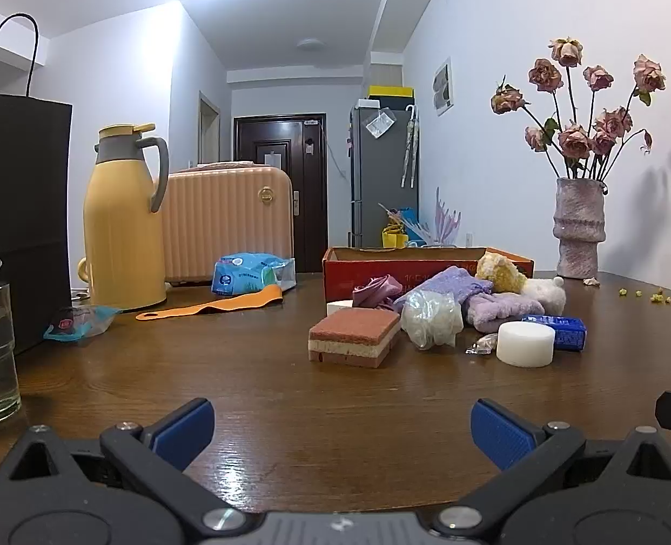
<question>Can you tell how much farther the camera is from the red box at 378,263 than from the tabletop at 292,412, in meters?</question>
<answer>0.30 m</answer>
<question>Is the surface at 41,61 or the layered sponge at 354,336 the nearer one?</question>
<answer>the layered sponge at 354,336</answer>
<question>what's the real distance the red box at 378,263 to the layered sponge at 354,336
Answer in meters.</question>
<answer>0.23 m</answer>
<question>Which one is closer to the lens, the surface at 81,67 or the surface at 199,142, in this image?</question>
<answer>the surface at 81,67</answer>
